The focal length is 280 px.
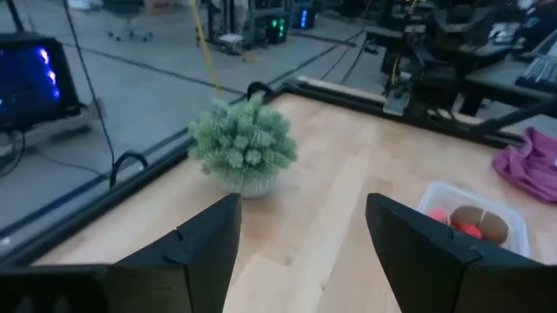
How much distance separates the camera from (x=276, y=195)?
0.443 meters

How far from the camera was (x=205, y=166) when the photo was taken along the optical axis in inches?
15.61

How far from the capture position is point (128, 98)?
241.0 centimetres

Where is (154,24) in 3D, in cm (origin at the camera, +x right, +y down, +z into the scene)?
(-201.1, -213.8, 444.8)

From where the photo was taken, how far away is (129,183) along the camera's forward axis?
0.415 meters

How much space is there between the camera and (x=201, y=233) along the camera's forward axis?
0.072 meters

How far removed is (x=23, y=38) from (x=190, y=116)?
105.1 centimetres

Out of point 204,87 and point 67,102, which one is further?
point 204,87

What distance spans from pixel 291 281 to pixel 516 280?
303mm

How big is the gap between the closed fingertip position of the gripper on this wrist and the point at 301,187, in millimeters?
356

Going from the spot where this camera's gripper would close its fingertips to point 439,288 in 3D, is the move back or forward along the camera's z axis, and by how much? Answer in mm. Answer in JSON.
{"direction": "back", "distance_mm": 44}

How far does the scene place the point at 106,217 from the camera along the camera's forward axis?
37.7cm

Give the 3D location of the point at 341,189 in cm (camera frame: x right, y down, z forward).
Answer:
(10.0, 5.1, 46.5)

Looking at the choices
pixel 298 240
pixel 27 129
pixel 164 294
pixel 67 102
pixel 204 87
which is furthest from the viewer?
pixel 204 87

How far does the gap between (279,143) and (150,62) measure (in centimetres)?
329.3

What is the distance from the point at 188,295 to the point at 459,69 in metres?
1.038

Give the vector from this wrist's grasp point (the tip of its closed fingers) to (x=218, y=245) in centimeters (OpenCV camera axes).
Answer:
(-2.8, 0.5, -3.2)

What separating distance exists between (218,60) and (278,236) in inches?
128.33

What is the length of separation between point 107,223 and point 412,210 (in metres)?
0.397

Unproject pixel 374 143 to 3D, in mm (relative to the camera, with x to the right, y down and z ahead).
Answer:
(199, -32, 598)

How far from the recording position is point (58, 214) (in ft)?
4.594

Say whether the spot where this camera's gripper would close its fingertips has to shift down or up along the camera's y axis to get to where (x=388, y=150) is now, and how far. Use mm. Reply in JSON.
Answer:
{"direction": "up", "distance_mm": 36}

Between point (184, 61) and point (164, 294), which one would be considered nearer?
point (164, 294)

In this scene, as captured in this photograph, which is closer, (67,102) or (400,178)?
(400,178)

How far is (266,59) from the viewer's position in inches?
135.24

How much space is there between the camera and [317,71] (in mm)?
3175

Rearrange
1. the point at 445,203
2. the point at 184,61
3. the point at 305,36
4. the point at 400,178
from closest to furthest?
1. the point at 445,203
2. the point at 400,178
3. the point at 184,61
4. the point at 305,36
